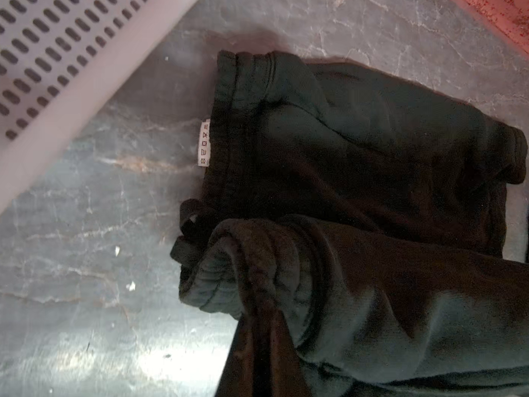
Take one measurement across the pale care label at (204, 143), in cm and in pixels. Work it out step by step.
True size ≈ 3.7 cm
Edges: (204, 121), (204, 166)
Apparent size = 166 − 121 = 45 px
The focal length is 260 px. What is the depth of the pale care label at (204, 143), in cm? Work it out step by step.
Depth = focal length × true size ÷ apparent size = 260 × 3.7 ÷ 45 = 21.4 cm
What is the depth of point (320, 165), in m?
0.25
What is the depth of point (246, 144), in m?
0.23
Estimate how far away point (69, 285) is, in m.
0.19
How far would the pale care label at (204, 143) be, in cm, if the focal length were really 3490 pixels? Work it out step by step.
Depth = focal length × true size ÷ apparent size = 3490 × 3.7 ÷ 45 = 287.0 cm
